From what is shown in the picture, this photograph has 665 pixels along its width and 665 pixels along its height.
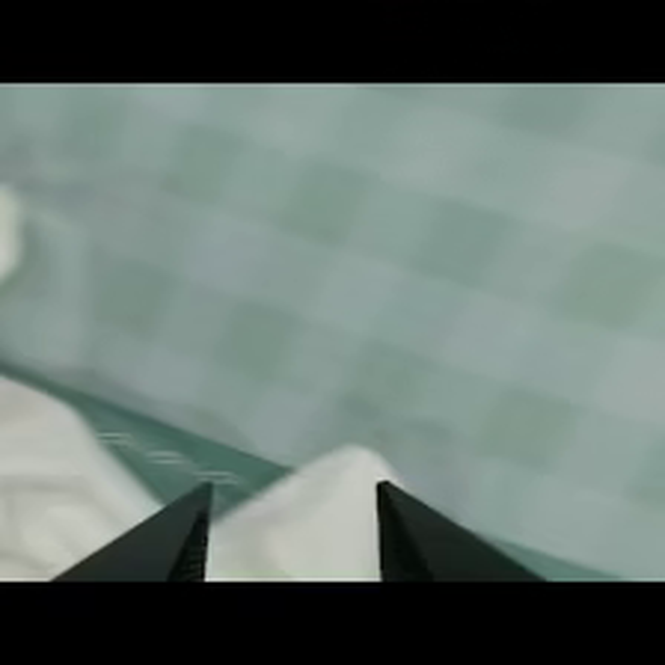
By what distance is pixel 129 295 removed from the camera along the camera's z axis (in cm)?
40.9

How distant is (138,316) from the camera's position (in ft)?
1.338

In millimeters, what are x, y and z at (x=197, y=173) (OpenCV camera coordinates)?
(-52, -112, 390)

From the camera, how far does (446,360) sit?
1.167ft

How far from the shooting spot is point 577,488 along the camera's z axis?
13.46 inches

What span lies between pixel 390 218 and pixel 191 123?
12.8cm

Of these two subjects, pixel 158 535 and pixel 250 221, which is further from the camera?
pixel 250 221

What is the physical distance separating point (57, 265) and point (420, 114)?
232mm

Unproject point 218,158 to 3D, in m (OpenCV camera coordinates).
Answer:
(-0.040, -0.119, 0.385)

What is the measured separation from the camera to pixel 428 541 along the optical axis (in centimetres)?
15.1

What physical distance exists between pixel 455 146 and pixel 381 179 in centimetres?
4.0

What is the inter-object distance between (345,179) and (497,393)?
13.8cm

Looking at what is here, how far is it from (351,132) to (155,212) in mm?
123

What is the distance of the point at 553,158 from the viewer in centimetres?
33.3

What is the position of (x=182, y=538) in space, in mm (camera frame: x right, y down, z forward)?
(-24, 39, 156)

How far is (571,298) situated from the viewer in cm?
33.6

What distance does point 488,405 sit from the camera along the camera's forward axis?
35.1 centimetres

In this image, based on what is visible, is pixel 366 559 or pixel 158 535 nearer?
pixel 158 535

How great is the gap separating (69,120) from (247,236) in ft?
0.446

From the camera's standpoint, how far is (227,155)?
384 millimetres
